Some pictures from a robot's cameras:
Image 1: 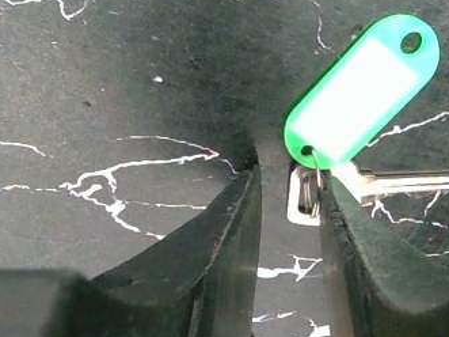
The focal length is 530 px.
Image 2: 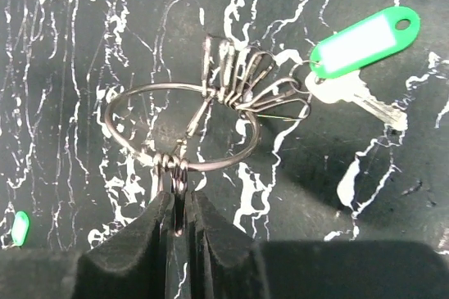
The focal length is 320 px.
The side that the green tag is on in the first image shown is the right.
